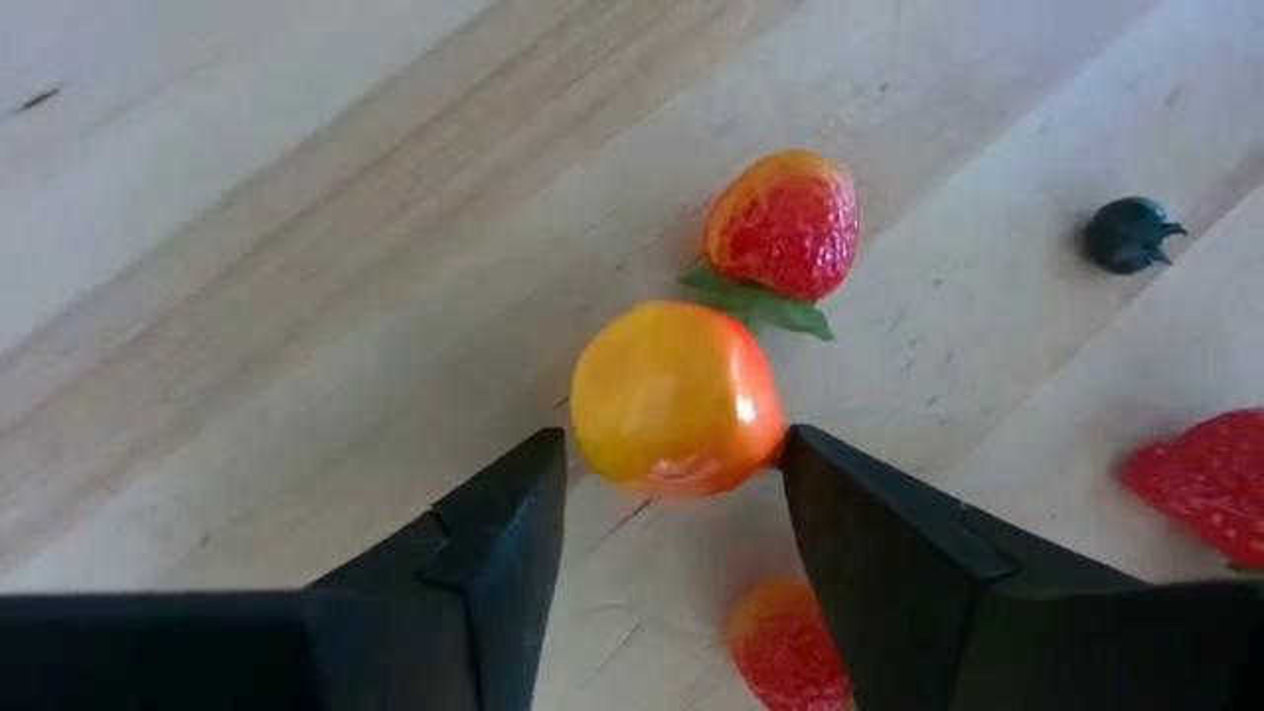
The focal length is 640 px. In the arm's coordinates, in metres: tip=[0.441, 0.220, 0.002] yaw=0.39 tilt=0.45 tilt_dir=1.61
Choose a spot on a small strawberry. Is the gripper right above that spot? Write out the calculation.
Small strawberry: pixel (785, 224)
Where the gripper would land: (690, 465)
Gap right in the picture ≈ 0.012 m
Gap up in the picture ≈ 0.038 m
Picture right, in the arm's axes = (cos(yaw), sin(yaw)) = (cos(0.39), sin(0.39)) = (0.925, 0.380)
Picture up, in the arm's axes = (-sin(yaw), cos(yaw)) = (-0.380, 0.925)
Move = gap right × picture right + gap up × picture up = 0.012 × (0.925, 0.380) + 0.038 × (-0.380, 0.925) = (-0.003, 0.040) m
Target = tip + move = (0.441, 0.220) + (-0.003, 0.040) = (0.438, 0.260) m
Distance to move = √((-0.003)² + 0.040²) = 0.040 m
Lined up (within 0.02 m)? 0.040 ≥ 0.02, so no
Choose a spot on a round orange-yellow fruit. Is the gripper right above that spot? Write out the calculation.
Round orange-yellow fruit: pixel (674, 397)
Where the gripper would land: (690, 465)
Gap right in the picture ≈ -0.006 m
Gap up in the picture ≈ 0.011 m
Picture right, in the arm's axes = (cos(yaw), sin(yaw)) = (cos(0.39), sin(0.39)) = (0.925, 0.380)
Picture up, in the arm's axes = (-sin(yaw), cos(yaw)) = (-0.380, 0.925)
Move = gap right × picture right + gap up × picture up = -0.006 × (0.925, 0.380) + 0.011 × (-0.380, 0.925) = (-0.010, 0.008) m
Target = tip + move = (0.441, 0.220) + (-0.010, 0.008) = (0.431, 0.228) m
Distance to move = √((-0.010)² + 0.008²) = 0.013 m
Lined up (within 0.02 m)? 0.013 < 0.02, so yes
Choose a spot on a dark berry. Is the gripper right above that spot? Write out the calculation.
Dark berry: pixel (1132, 234)
Where the gripper would land: (690, 465)
Gap right in the picture ≈ 0.090 m
Gap up in the picture ≈ 0.043 m
Picture right, in the arm's axes = (cos(yaw), sin(yaw)) = (cos(0.39), sin(0.39)) = (0.925, 0.380)
Picture up, in the arm's axes = (-sin(yaw), cos(yaw)) = (-0.380, 0.925)
Move = gap right × picture right + gap up × picture up = 0.090 × (0.925, 0.380) + 0.043 × (-0.380, 0.925) = (0.067, 0.074) m
Target = tip + move = (0.441, 0.220) + (0.067, 0.074) = (0.508, 0.294) m
Distance to move = √(0.067² + 0.074²) = 0.100 m
Lined up (within 0.02 m)? 0.100 ≥ 0.02, so no
